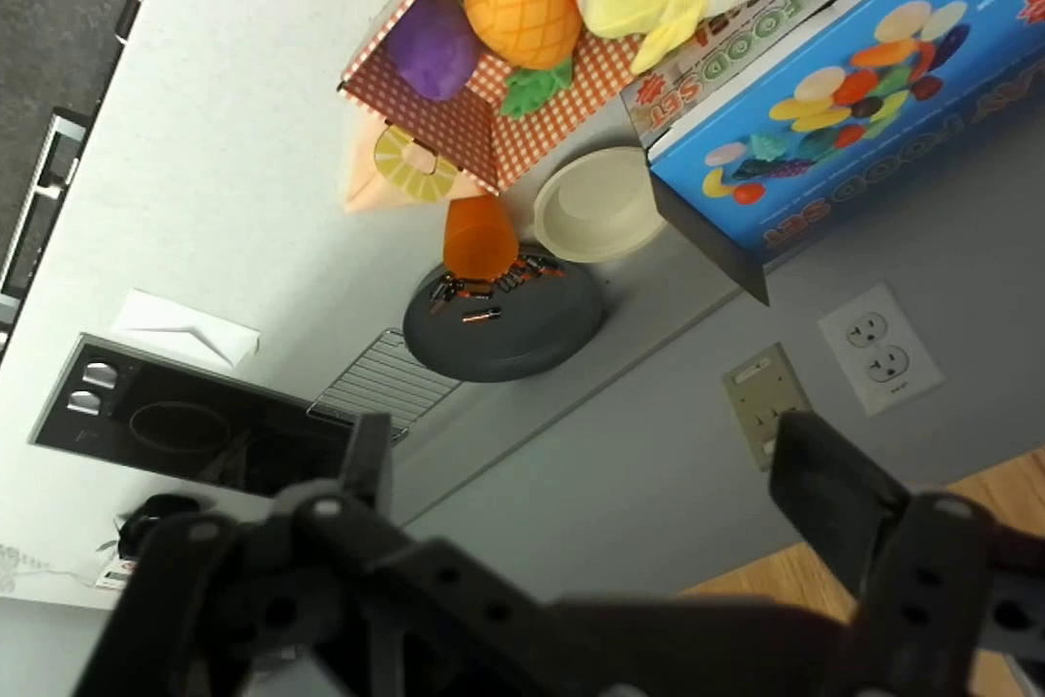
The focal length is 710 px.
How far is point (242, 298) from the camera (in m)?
0.885
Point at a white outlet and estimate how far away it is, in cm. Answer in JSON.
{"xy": [881, 354], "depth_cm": 64.3}
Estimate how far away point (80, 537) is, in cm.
137.5
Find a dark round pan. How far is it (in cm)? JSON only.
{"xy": [511, 347], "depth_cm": 95.8}
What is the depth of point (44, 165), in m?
1.026
